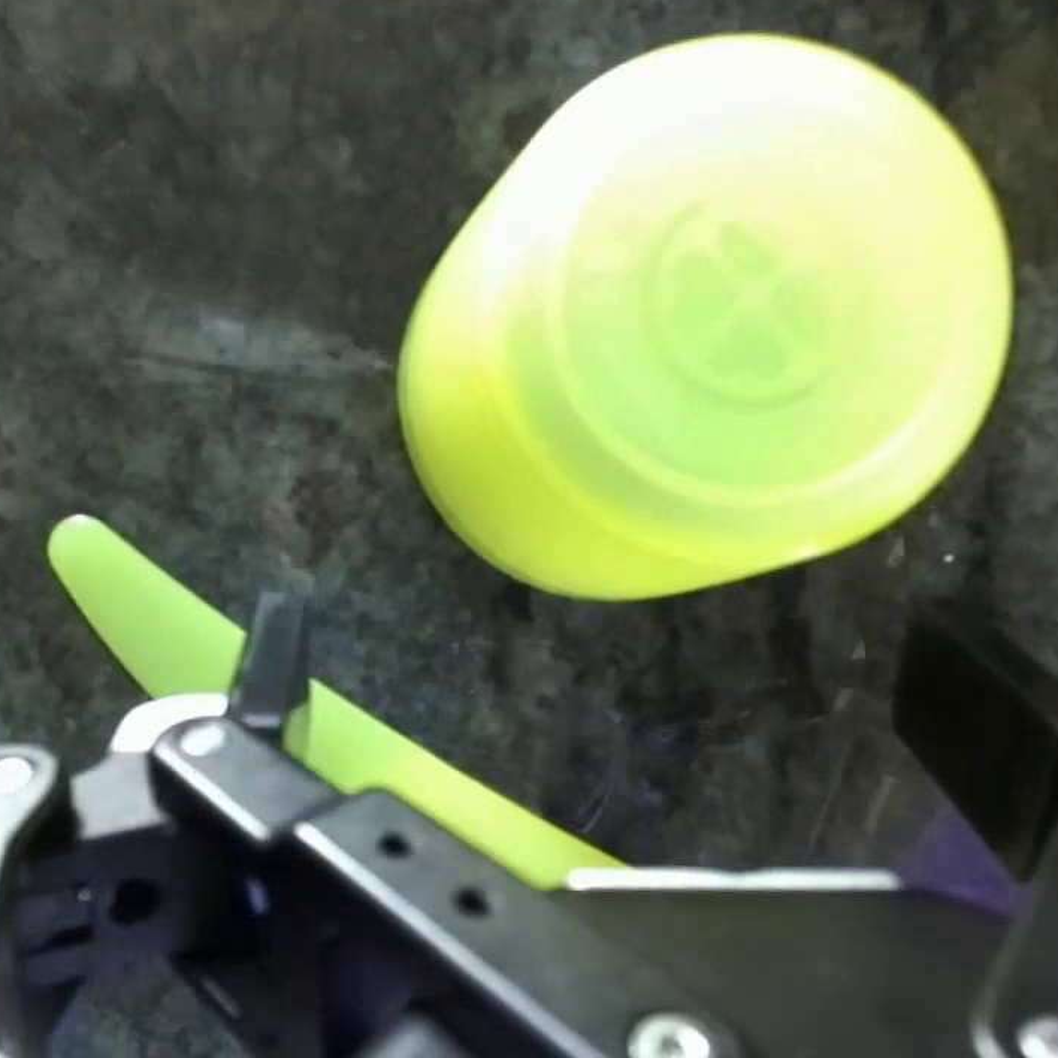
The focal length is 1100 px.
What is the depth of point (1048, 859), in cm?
9.0
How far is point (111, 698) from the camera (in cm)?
19.8
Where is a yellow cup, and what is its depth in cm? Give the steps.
Pixel: (709, 330)
Opposite edges: (629, 64), (769, 568)
Apparent size = √((769 − 629)² + (568 − 64)²) = 523 px
Real size ≈ 5.6 cm
Distance from the camera = focal length × real size ÷ apparent size = 1100 × 5.6 ÷ 523 = 11.8 cm
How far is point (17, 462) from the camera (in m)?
0.198
